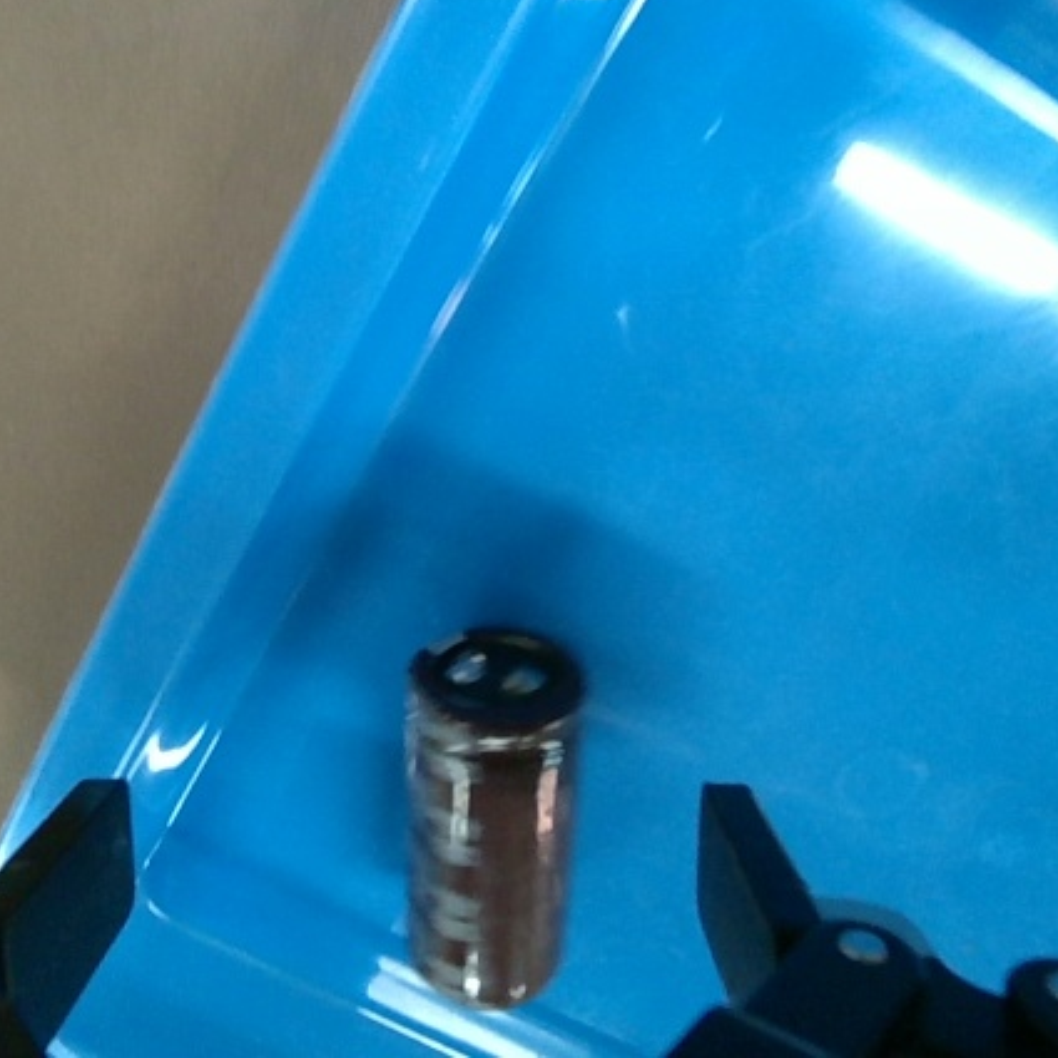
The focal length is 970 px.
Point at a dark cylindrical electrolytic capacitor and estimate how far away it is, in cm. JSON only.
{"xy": [489, 822], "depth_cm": 15.8}
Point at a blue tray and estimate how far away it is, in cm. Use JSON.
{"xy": [867, 486], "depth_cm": 15.6}
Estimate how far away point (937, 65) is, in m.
0.134
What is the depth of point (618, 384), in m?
0.153
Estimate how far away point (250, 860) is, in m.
0.196
